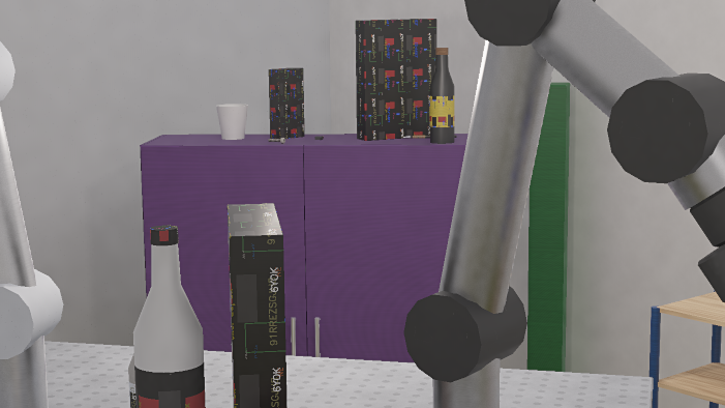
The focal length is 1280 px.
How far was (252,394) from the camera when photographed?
138.4 cm

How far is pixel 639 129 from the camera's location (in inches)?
46.52

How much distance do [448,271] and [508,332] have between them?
94 millimetres

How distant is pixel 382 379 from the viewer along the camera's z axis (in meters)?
1.846

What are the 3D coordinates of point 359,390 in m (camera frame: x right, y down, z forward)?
(-0.004, 0.261, 1.794)

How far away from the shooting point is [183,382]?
1.382m

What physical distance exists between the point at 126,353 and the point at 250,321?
0.676 m

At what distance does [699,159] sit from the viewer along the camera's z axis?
3.785 ft

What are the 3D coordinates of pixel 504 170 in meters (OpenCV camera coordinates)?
(0.145, -0.034, 1.318)

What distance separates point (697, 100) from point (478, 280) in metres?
0.318

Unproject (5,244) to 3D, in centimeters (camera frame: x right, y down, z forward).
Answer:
(-42.2, 4.8, 150.9)

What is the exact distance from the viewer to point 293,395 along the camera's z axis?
1.778 meters

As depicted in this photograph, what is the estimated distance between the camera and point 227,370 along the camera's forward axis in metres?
1.898

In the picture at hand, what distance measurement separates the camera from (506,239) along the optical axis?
1.344m

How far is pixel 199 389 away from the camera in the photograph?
1.400 metres
